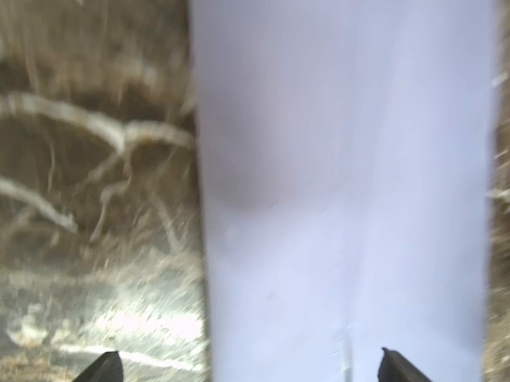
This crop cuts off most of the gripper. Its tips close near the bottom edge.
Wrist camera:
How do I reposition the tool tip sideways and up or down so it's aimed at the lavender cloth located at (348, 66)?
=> right: 2.4 inches and up: 3.5 inches
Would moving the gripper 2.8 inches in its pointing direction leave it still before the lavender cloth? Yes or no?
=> yes
